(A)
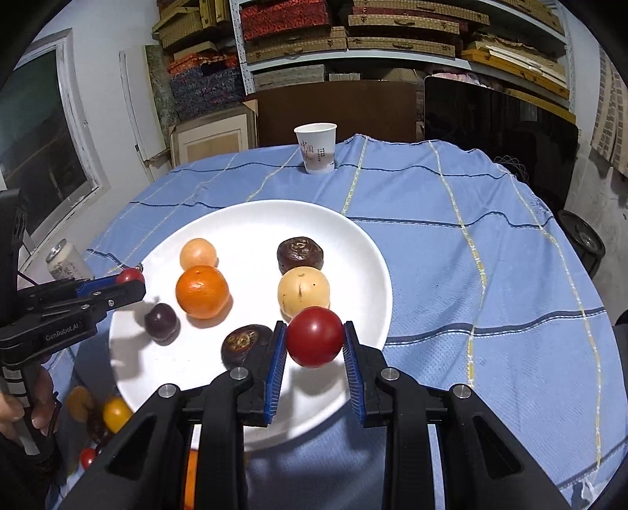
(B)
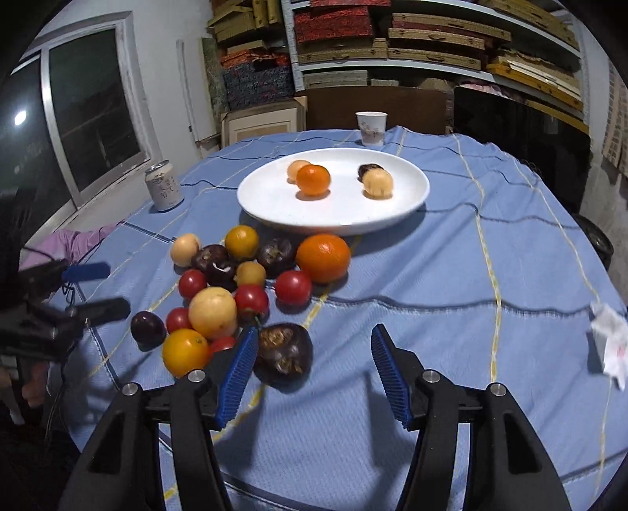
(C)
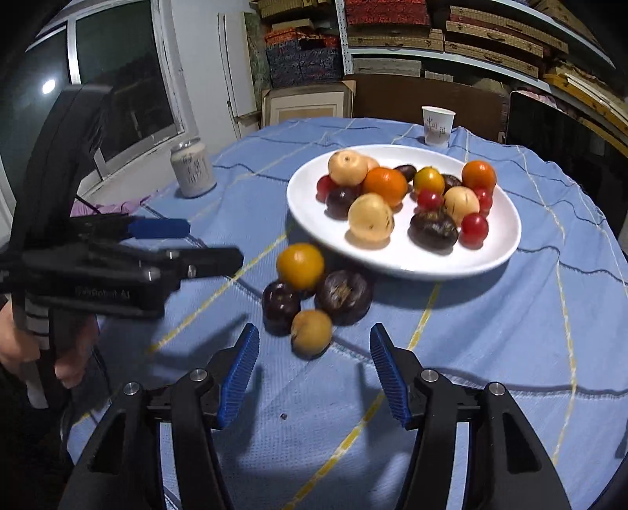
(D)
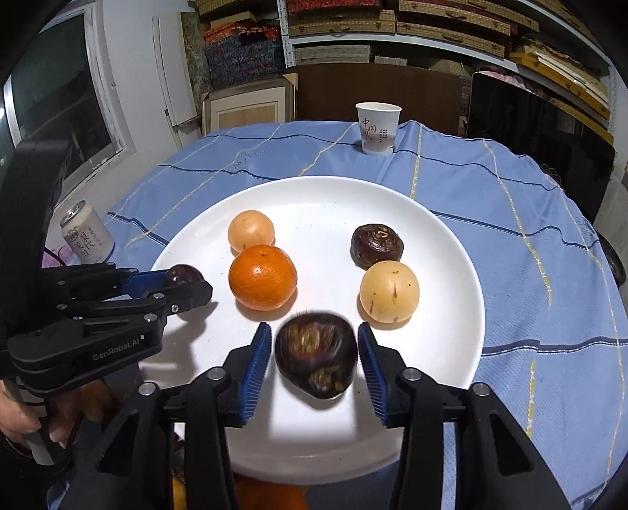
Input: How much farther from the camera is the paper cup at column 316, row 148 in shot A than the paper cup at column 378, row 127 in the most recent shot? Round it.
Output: 5 centimeters
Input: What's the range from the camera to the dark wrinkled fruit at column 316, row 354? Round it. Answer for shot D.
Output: 11 centimeters
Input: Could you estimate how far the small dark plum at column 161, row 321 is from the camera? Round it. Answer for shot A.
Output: 17 centimeters
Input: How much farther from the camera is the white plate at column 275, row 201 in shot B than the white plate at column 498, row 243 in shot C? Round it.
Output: 15 centimeters
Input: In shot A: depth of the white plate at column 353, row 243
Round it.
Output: 22 centimeters
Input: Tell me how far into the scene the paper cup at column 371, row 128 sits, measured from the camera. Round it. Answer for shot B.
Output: 49 centimeters
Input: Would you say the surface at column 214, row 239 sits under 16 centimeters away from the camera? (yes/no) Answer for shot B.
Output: no
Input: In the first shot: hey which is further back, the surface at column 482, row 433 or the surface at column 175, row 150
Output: the surface at column 175, row 150
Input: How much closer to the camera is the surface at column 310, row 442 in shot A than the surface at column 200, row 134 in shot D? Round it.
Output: 118 centimeters
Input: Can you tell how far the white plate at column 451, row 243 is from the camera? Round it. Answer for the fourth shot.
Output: 17 centimeters
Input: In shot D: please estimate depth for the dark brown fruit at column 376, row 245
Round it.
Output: 18 centimeters
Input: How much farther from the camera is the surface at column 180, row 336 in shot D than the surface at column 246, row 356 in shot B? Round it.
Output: 6 centimeters
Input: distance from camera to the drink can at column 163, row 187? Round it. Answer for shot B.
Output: 37 centimeters
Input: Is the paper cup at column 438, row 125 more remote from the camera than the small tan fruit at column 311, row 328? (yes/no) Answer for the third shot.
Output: yes
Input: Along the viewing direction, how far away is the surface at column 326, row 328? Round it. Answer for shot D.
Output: 11 centimeters
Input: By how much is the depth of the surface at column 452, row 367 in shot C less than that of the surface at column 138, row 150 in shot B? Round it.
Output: 93 centimeters
